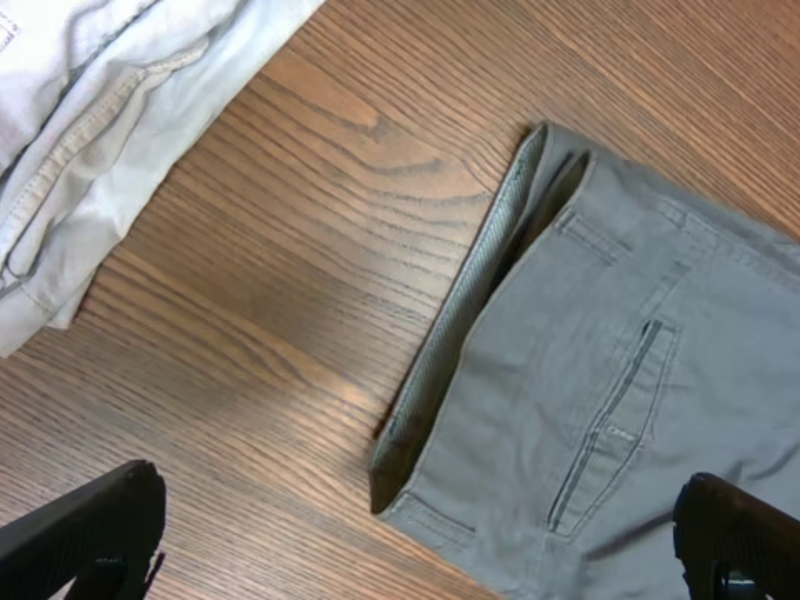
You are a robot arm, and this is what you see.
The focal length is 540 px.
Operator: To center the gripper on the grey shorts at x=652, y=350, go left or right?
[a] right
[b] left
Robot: a
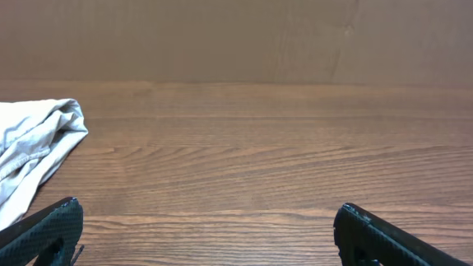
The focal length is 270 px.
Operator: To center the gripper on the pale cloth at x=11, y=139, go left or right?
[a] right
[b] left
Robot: b
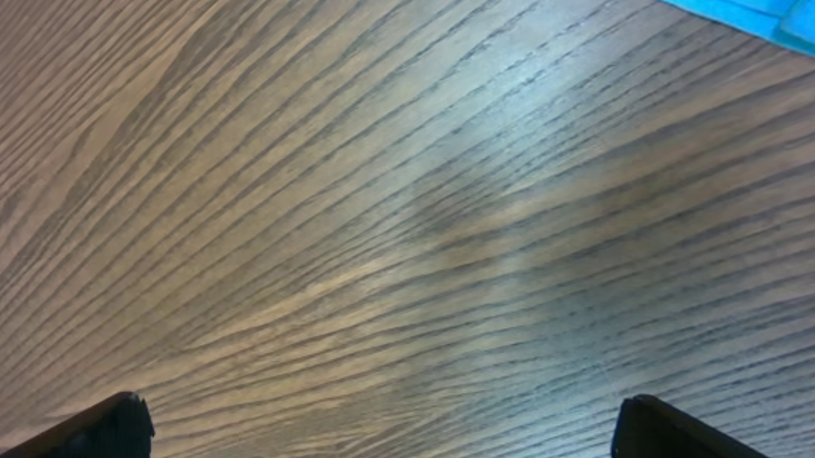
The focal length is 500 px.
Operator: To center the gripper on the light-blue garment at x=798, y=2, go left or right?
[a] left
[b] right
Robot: b
